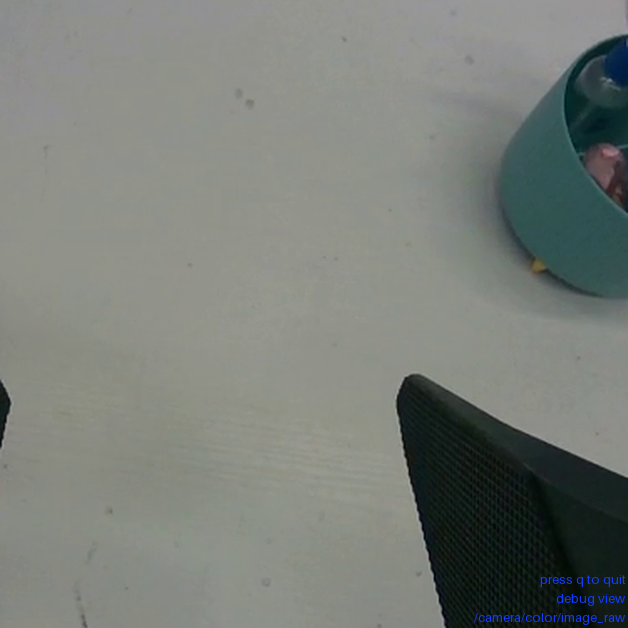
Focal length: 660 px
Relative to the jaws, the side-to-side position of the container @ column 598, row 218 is 214 millimetres to the right.
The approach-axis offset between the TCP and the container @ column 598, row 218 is 198 millimetres.
